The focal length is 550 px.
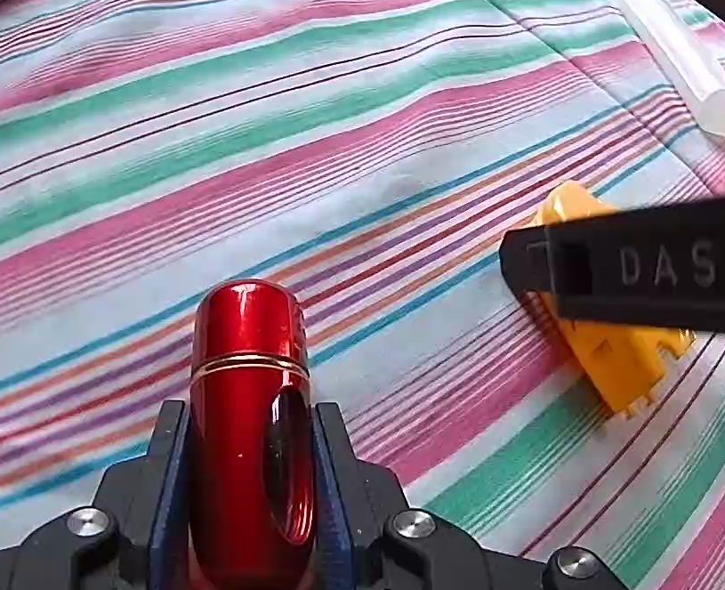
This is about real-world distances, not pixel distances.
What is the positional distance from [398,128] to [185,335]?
11.1 centimetres

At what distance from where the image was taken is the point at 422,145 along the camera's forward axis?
19.2 cm

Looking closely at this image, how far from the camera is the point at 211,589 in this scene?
0.297ft

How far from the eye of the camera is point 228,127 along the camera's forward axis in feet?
0.587

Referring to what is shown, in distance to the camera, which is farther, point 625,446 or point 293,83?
point 293,83

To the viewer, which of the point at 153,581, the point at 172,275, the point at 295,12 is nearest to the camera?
the point at 153,581

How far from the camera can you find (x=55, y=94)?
172 mm

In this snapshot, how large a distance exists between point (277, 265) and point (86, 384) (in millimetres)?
61

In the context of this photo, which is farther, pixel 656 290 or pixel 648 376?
pixel 648 376

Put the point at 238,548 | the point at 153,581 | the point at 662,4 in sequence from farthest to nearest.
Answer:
the point at 662,4
the point at 238,548
the point at 153,581

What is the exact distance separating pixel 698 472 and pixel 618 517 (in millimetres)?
37

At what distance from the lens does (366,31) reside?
9.14 inches

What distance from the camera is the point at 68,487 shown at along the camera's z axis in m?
0.104

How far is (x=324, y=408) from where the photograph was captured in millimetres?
114

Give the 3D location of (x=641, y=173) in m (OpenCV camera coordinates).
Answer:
(0.127, -0.051, 0.217)

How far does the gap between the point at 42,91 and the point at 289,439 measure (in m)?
0.164

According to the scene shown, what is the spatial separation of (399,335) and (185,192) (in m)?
0.078

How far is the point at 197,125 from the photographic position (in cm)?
17.7

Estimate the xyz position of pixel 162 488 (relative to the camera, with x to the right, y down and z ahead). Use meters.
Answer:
(-0.033, 0.033, 0.084)

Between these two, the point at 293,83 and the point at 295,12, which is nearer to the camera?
the point at 293,83

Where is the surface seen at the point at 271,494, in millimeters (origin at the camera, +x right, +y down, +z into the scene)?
(-16, 37, 97)

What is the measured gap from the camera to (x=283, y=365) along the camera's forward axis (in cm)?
11.3

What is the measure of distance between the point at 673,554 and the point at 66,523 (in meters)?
0.150
